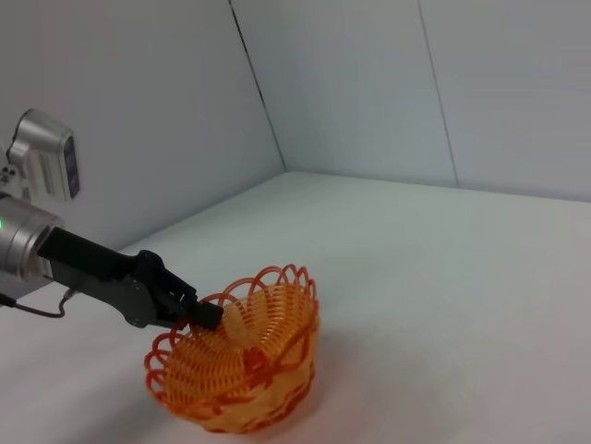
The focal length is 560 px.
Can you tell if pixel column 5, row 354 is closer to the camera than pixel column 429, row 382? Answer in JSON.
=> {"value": false}
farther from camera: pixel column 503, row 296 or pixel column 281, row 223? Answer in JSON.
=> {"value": "pixel column 281, row 223"}
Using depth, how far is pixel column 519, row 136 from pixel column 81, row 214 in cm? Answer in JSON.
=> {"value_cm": 61.1}
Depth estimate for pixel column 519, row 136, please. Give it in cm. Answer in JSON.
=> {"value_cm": 54.0}
